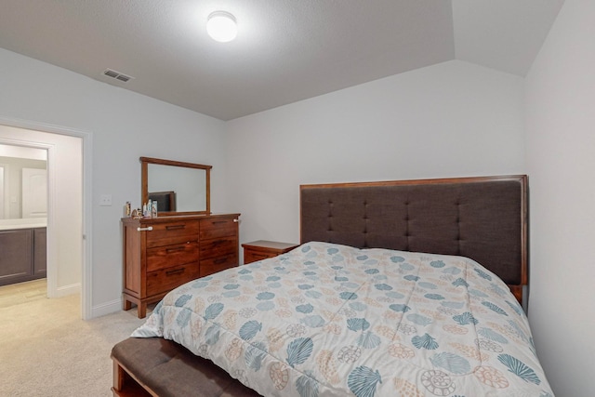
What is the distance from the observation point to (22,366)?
1.90 meters

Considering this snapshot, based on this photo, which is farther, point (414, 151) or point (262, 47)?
point (414, 151)

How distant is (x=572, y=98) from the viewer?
118 centimetres

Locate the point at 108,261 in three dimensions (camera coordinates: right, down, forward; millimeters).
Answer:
(-2055, 687, 2809)

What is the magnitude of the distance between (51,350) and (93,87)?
8.05 feet

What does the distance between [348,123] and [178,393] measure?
8.80ft

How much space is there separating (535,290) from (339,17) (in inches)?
92.6

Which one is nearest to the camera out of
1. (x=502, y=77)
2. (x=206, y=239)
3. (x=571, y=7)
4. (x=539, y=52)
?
(x=571, y=7)

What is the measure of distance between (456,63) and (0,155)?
6.38 m

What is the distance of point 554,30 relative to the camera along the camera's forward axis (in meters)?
1.39

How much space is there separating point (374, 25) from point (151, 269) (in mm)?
3006

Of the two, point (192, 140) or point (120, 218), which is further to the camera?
point (192, 140)

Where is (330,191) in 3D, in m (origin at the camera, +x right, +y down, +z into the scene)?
(0.36, -0.08, 2.83)

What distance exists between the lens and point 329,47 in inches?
83.4

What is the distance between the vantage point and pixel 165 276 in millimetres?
2836

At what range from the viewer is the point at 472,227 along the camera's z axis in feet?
6.90

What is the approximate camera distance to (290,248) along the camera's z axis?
3.05 m

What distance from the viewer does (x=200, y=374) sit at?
44.3 inches

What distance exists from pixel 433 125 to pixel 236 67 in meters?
1.92

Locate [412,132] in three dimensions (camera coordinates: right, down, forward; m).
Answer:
(1.11, -0.64, 2.50)

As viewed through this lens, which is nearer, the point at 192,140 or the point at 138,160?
the point at 138,160

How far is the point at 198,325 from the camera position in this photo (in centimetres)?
122

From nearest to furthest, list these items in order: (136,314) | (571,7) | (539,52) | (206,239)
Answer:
1. (571,7)
2. (539,52)
3. (136,314)
4. (206,239)
